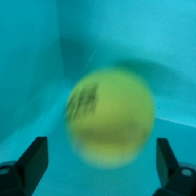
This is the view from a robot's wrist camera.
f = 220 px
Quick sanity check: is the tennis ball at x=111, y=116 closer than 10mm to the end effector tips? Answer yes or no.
No
